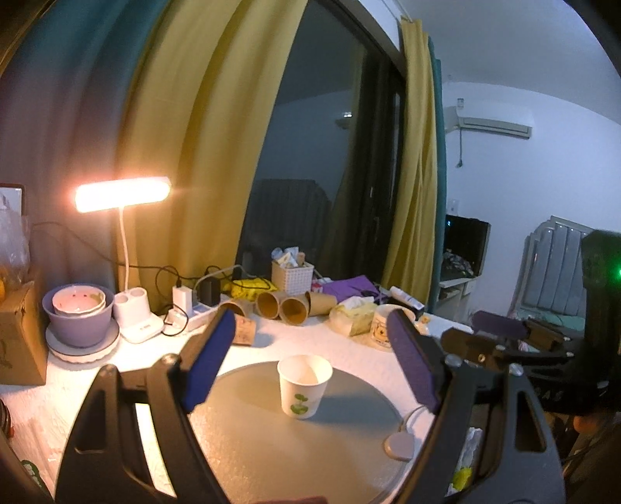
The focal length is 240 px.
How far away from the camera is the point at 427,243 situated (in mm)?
1215

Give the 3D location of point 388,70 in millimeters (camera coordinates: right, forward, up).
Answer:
(507, 1119, 1141)

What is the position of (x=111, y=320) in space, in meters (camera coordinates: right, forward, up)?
(-0.401, 0.348, -0.141)

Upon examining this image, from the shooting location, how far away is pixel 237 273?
2.232 feet

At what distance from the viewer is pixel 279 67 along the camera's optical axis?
465mm

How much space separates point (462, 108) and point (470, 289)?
1695mm

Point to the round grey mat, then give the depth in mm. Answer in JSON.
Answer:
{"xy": [271, 446], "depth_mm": 223}

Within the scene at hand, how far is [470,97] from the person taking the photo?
155.3 centimetres

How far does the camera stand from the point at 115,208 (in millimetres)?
333

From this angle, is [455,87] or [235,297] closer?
[235,297]

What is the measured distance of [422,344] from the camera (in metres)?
0.084

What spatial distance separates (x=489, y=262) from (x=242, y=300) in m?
2.137

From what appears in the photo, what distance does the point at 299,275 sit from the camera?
684mm

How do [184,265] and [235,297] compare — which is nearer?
[184,265]

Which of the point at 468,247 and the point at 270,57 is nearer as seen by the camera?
the point at 270,57

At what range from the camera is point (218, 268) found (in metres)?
0.555

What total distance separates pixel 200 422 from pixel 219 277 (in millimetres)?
400

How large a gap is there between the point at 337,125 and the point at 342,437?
4.268 ft
